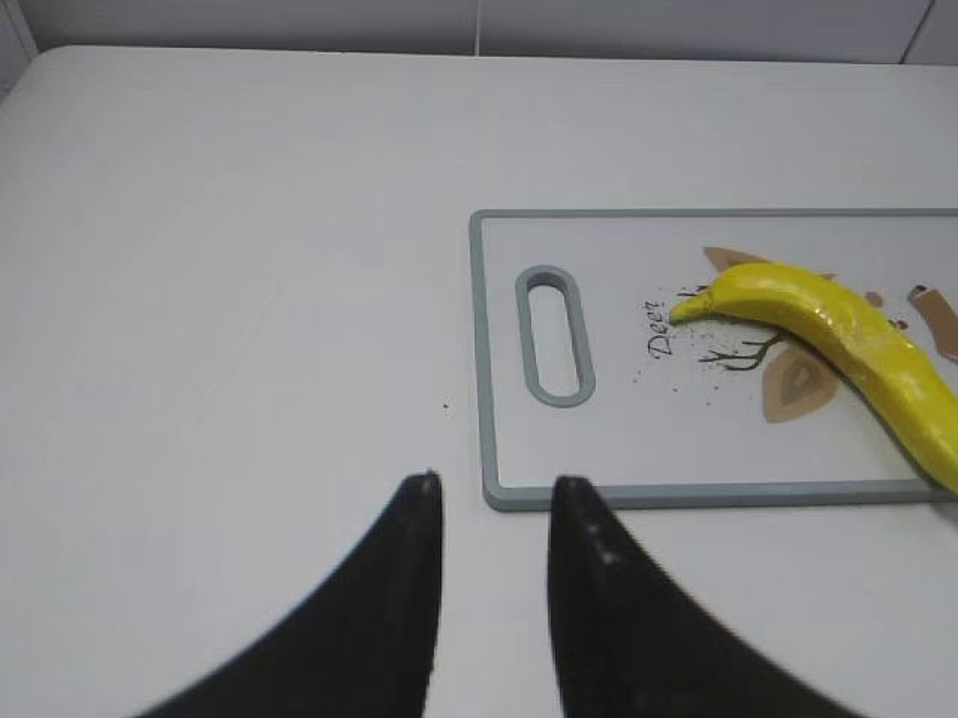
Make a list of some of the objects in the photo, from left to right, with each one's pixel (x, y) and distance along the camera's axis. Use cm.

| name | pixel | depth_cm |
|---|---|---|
| white cutting board | [662, 425] | 40.7 |
| yellow banana | [888, 368] | 40.0 |

